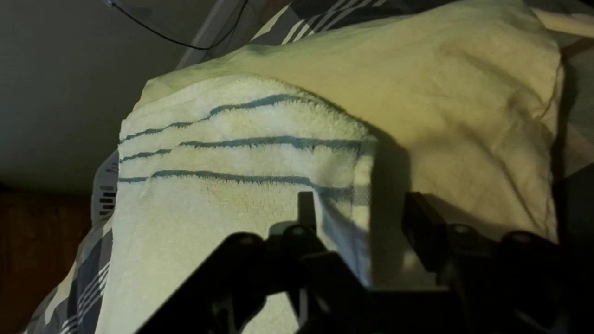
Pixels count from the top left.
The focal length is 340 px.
Prompt: Tell me which of the surface at (x=145, y=187) and the surface at (x=351, y=154) sits nearer to the lens. Reply in plain English.
Response: the surface at (x=351, y=154)

Prompt: How far is the striped towel seen at (x=209, y=214) from where the picture was taken in inches? Reply in plain English.
Response: Its depth is about 8.9 in.

Prompt: Tell me which of the pillow seen at (x=469, y=93) and the surface at (x=91, y=15) is more distant from the lens. Reply in plain English.
Response: The surface at (x=91, y=15) is more distant.

Prompt: Less than 5 in between the lens and the surface at (x=576, y=50)? True or false?
Response: False.

Prompt: camera to the surface at (x=26, y=214) distance pls
I need it in inches. Reply in plain English.
Response: Estimated at 67.7 in.

Prompt: Report the depth value at the surface at (x=347, y=13). I need it in inches. Reply in plain English.
Response: Around 12.7 in.

